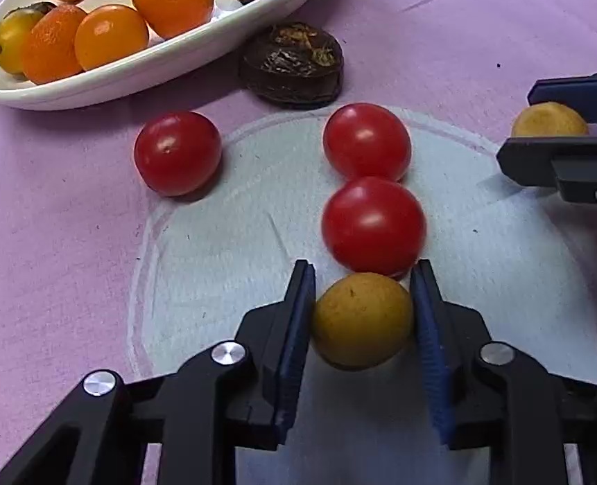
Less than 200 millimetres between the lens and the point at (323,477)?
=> Yes
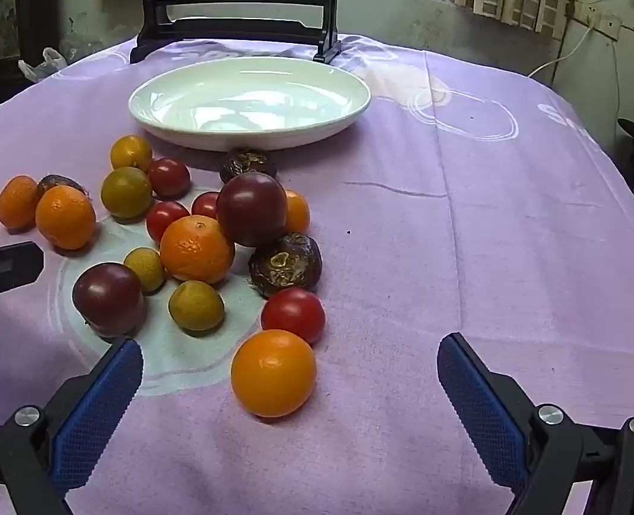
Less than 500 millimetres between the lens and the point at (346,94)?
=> Yes
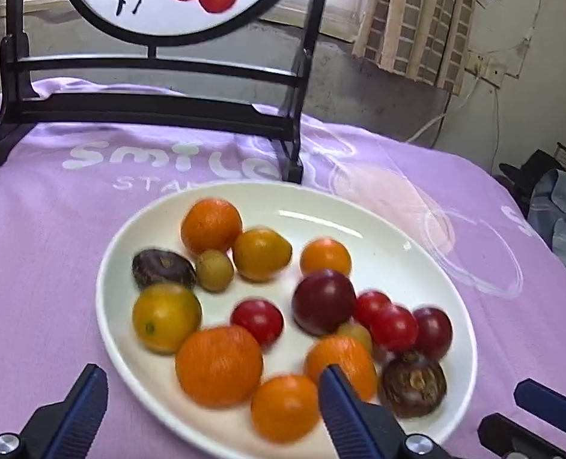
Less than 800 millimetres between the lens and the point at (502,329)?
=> Yes
